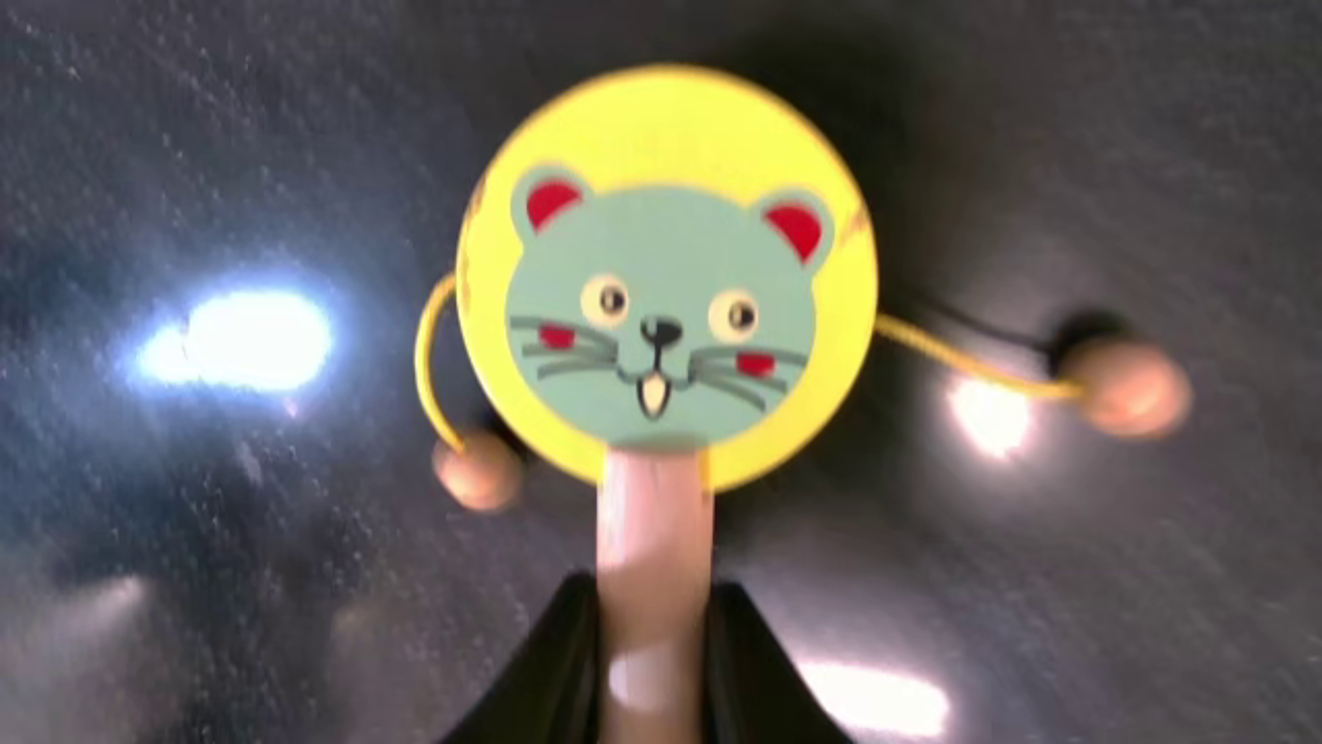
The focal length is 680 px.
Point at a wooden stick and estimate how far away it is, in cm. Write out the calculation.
Location: (653, 499)
Opposite edges: (600, 597), (707, 597)
Size in the image = 707 - 600 = 107 px
Physical size ≈ 1.4 cm
Distance from the camera = focal length × physical size / size in the image = 680 × 1.4 / 107 = 8.9 cm
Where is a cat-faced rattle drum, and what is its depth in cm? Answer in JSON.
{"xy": [664, 280], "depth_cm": 8.5}
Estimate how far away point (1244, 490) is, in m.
0.109
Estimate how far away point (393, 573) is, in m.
0.144
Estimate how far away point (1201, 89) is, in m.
0.096
